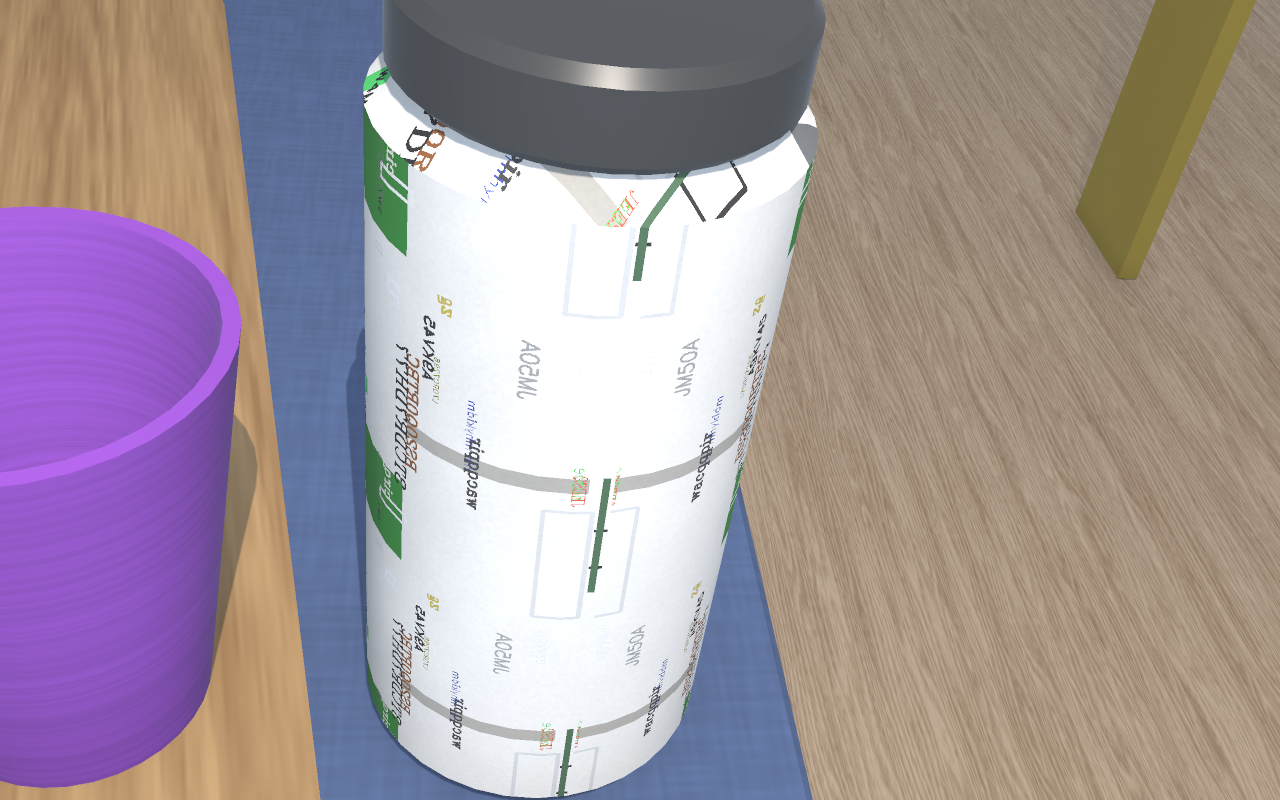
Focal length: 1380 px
what depth is the spot at pixel [1256, 785] at
Spell it out.
=> One hundred forty-one centimetres
Any idea how far the spot at pixel [767, 289] is from the jar at [566, 360]? Spell it out.
=> Three centimetres
Say the depth of the jar at [566, 360]. Spell it out.
=> Nineteen centimetres
What's nearer the camera in this picture, the spot at pixel [554, 749] or the spot at pixel [773, 401]?
=> The spot at pixel [554, 749]
how far between the spot at pixel [773, 401] and the spot at pixel [360, 681]
Spell it out.
=> One hundred fifty-three centimetres
What is the Euclidean distance between the spot at pixel [1001, 70] and the spot at pixel [554, 749]? Spell it out.
=> Two hundred sixty centimetres
I'd like to know which is nearer the camera: the spot at pixel [360, 681] or the spot at pixel [535, 304].
=> The spot at pixel [535, 304]
